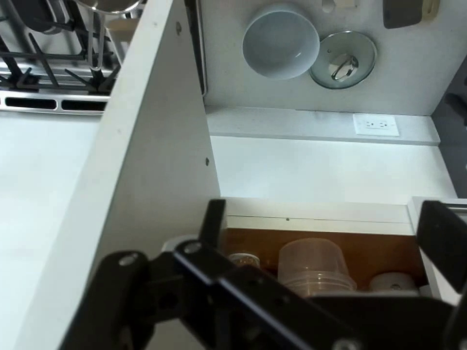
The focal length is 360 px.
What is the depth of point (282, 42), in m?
0.858
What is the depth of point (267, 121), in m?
1.025
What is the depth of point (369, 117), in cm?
104.9
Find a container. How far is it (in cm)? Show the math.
Location: (313, 262)
Edge pixels: (278, 270), (345, 263)
Size in pixels = sqrt((345 - 278)^2 + (270 - 263)^2) = 67 px
Physical size ≈ 9.5 cm
Depth = focal length * physical size / size in pixels = 360 * 9.5 / 67 = 51.0 cm
